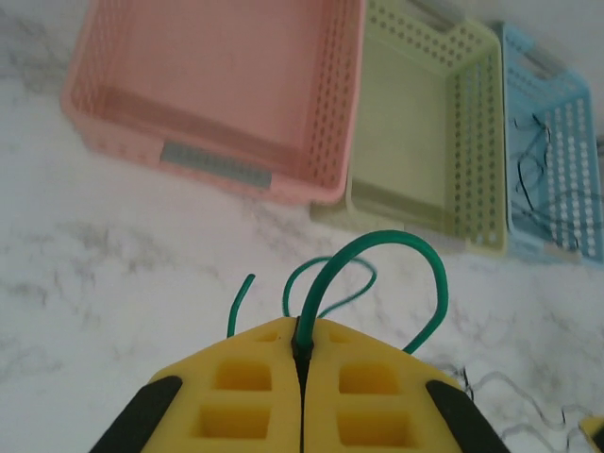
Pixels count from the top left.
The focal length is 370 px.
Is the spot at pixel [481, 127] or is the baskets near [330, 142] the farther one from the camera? The spot at pixel [481, 127], by depth.
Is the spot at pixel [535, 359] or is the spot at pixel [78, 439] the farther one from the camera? The spot at pixel [535, 359], by depth.
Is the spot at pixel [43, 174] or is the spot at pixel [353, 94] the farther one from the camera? The spot at pixel [353, 94], by depth.
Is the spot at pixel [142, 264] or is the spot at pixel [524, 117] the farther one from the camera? The spot at pixel [524, 117], by depth.
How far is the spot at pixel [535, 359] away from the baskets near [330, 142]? Roughly 0.436 m in a straight line.
